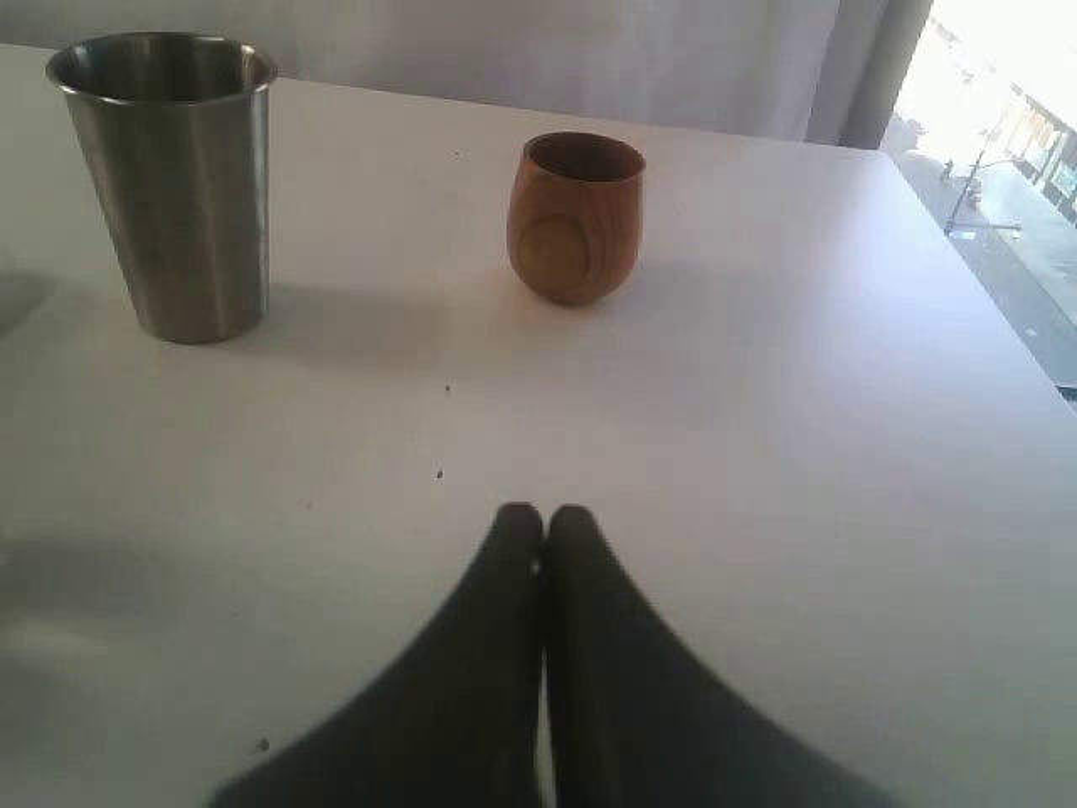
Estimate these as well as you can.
Between the wooden cup near (576, 217) and the steel tumbler near (170, 187), the distance is 185 mm.
The wooden cup and the steel tumbler differ in depth, and the closer of them is the steel tumbler.
For the wooden cup, the width is 71 mm.
